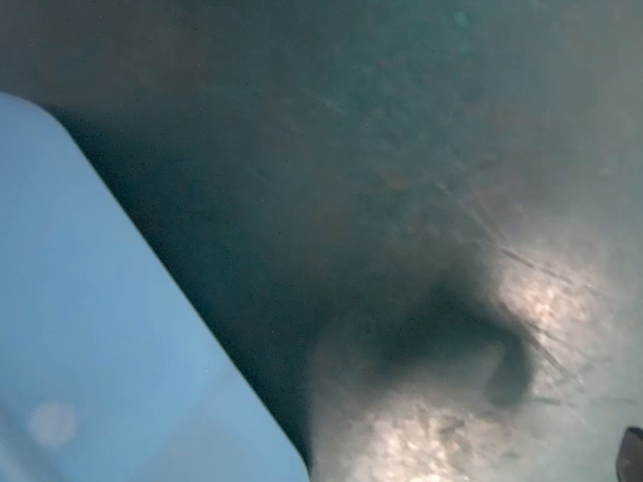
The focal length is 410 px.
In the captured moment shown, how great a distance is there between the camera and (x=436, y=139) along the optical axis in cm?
10.8

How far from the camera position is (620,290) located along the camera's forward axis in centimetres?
10.4

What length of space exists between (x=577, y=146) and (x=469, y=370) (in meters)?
0.069

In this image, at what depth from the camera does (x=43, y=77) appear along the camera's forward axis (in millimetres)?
122

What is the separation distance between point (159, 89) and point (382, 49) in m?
0.059

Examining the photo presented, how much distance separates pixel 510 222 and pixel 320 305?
0.058m

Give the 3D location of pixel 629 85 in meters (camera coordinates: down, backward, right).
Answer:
(-0.041, -0.097, 0.086)

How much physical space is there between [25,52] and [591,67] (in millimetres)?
148

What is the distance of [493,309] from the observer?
4.35 inches

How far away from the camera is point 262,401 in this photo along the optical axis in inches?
4.89

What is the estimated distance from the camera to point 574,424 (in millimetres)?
110

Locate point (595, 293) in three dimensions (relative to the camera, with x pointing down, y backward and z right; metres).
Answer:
(0.015, -0.105, 0.080)

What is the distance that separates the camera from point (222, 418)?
105mm

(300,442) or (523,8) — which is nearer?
(523,8)

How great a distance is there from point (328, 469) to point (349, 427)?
0.044ft

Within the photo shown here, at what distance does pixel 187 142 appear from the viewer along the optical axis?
0.389ft

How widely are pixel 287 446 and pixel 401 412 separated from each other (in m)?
0.033

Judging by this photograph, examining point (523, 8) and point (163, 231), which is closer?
point (523, 8)

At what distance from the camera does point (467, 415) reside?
0.115 m

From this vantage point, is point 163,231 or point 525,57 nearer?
point 525,57

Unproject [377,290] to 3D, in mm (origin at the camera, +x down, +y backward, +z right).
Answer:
(13, -115, 16)
